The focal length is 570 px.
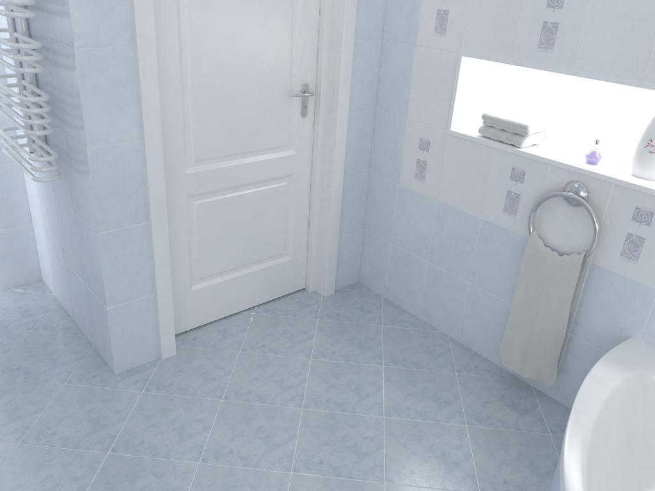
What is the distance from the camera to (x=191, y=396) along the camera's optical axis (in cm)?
234

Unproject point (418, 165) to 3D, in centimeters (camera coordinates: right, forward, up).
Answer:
(44, 274, 38)

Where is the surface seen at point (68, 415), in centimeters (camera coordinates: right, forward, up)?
(-101, 220, -66)

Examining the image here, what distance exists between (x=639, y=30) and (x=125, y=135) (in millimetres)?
1801

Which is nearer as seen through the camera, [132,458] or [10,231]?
[132,458]

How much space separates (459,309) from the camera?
2.76 meters

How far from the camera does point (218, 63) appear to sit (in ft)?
7.66

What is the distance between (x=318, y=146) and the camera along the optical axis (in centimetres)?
280

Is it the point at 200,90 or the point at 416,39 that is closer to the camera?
the point at 200,90

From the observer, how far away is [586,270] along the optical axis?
7.24ft

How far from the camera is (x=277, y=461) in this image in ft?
6.75

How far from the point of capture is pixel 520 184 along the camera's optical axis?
234 cm

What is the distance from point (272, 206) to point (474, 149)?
1003mm

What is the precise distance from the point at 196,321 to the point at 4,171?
1.19 m

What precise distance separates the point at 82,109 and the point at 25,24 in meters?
0.54

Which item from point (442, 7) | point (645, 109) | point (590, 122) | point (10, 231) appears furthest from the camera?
point (10, 231)

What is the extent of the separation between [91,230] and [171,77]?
2.20 feet

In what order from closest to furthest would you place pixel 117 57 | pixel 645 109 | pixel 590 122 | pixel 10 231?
1. pixel 117 57
2. pixel 645 109
3. pixel 590 122
4. pixel 10 231

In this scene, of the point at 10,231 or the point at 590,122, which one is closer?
the point at 590,122

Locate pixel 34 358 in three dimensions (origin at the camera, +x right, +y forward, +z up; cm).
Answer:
(-129, 249, -50)

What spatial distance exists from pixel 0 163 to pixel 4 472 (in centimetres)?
151

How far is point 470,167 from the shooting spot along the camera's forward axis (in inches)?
98.7

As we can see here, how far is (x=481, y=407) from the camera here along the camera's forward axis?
239cm
